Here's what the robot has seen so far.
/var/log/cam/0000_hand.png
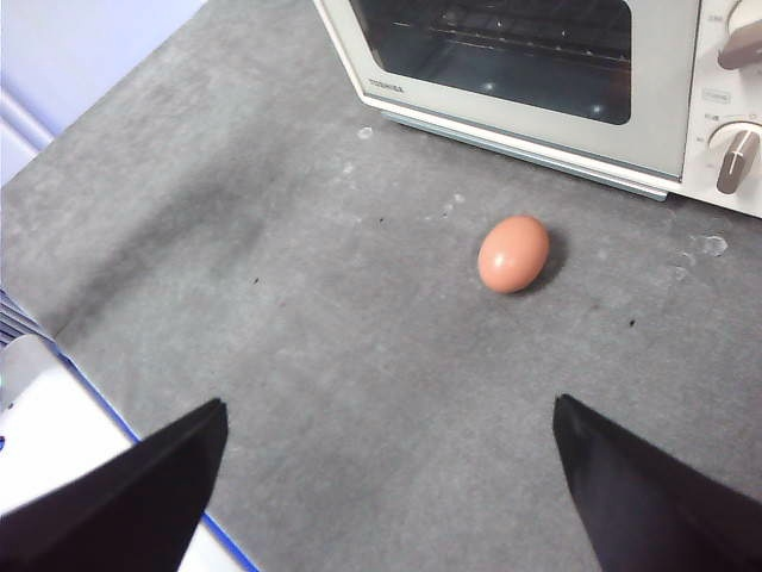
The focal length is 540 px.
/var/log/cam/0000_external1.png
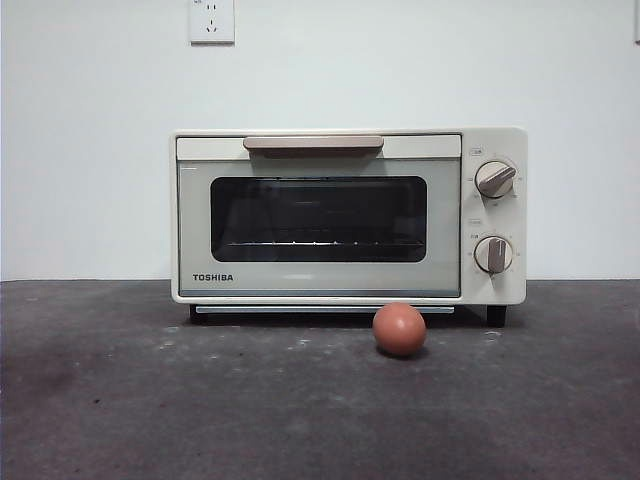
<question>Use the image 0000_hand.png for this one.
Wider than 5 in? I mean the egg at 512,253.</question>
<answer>No.</answer>
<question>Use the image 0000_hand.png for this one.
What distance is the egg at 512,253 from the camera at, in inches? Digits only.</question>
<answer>14.0</answer>
